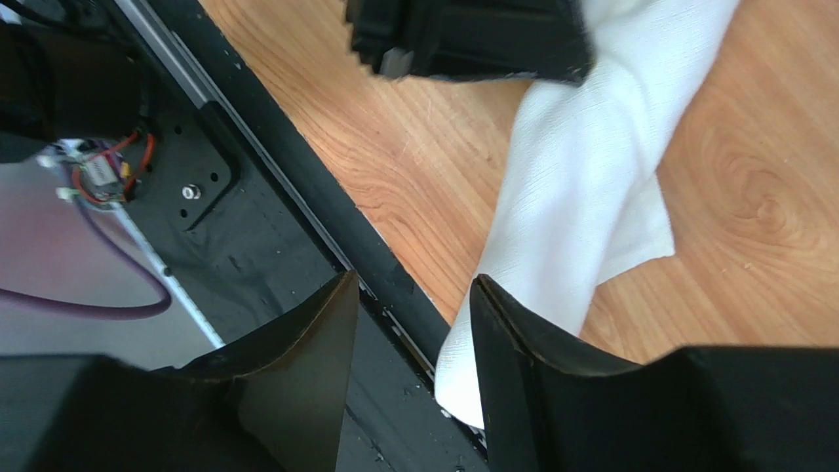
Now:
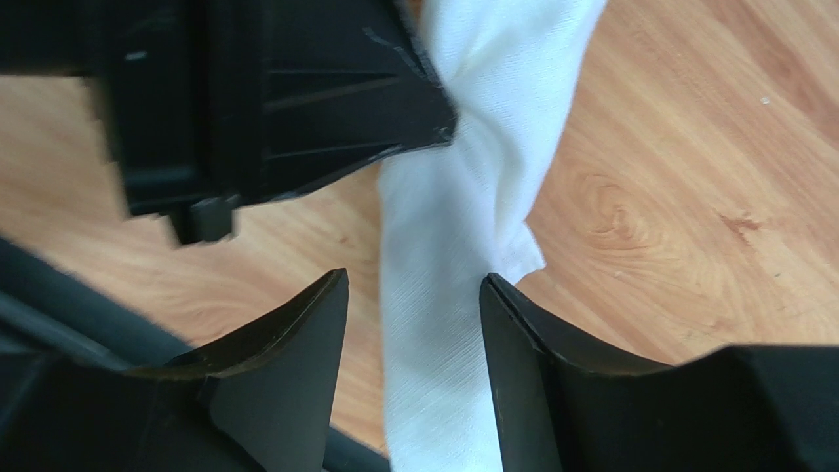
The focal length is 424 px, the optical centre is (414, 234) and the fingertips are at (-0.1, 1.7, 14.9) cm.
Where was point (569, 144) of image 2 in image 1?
[729, 120]
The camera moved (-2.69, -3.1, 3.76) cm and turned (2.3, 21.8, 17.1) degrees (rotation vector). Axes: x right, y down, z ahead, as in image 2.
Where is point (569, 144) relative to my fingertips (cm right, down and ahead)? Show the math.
Match in image 1: (729, 120)
Lens distortion: small
Corrected for the turn = (729, 120) rotated by (-2.3, -21.8, -17.1) degrees = (491, 103)
Disparity in x = 491 - 569 = -78 px
Pixels from centre = 491 - 414 = 77 px
Depth = (focal length * move right - pixels from centre * move ahead) / disparity = (424 * (-2.69) - 77 * 3.76) / (-78) = (-1140.56 - 289.52) / (-78) = -1430.08 / (-78) = 18.3 cm
Right of the camera = (x - centre x) * depth / focal length = (569 - 414) * 18.3 / 424 = 6.7 cm
Down from the camera = (y - centre y) * depth / focal length = (144 - 234) * 18.3 / 424 = -3.9 cm
Offset = (right, down, depth) - fingertips = (6.7, -3.9, 18.3) - (-0.1, 1.7, 14.9) = (6.8, -5.6, 3.4) cm
Between the fingers? no
